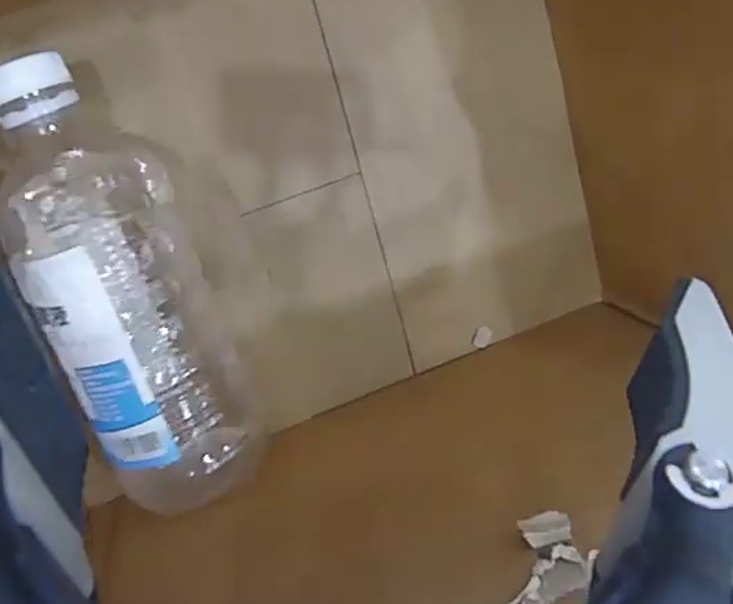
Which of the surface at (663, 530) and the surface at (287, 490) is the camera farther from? Farther: the surface at (287, 490)
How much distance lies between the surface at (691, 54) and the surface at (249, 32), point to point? About 17.6 centimetres, straight-line.
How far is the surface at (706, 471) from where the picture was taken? Roughly 8.8 centimetres from the viewpoint.
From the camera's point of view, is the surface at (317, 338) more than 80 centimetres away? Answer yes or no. No.
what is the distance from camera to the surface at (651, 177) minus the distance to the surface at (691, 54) by 5.1 centimetres
